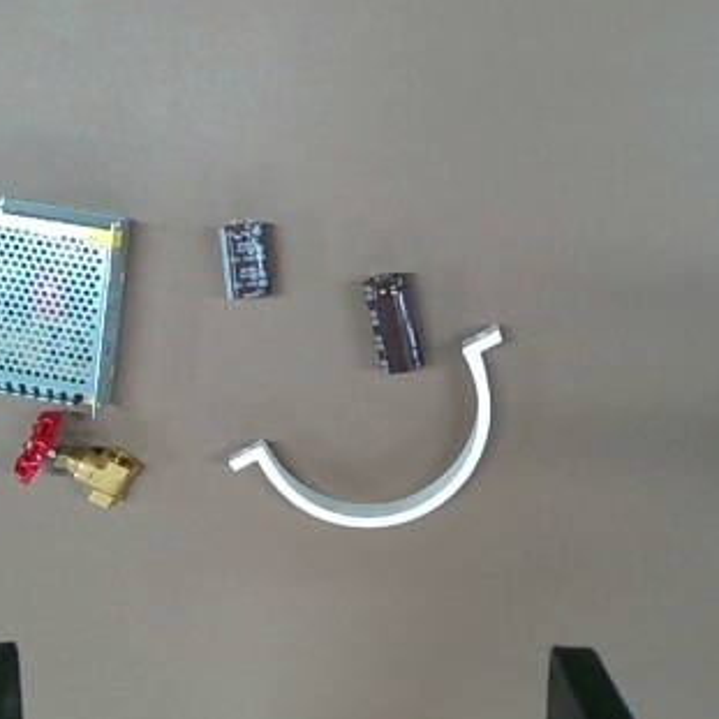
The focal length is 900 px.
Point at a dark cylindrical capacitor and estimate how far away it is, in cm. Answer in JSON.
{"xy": [394, 324], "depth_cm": 57.2}
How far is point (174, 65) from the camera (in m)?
0.572
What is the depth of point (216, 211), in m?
0.589
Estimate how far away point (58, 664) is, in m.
0.665
